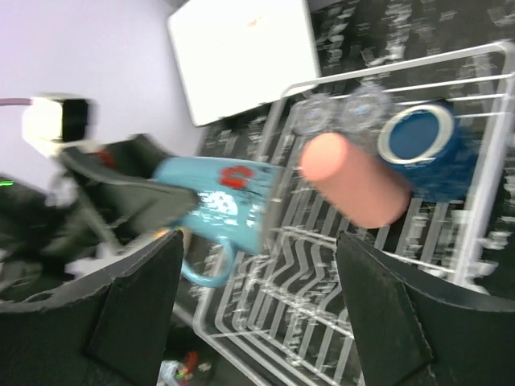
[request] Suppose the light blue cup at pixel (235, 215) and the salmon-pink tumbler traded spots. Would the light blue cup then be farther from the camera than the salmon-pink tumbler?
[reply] Yes.
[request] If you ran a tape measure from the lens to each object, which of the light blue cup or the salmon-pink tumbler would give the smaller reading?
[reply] The light blue cup.
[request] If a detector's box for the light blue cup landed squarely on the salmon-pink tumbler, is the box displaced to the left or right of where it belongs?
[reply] Right.
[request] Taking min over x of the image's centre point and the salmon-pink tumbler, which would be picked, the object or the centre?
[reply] The centre.
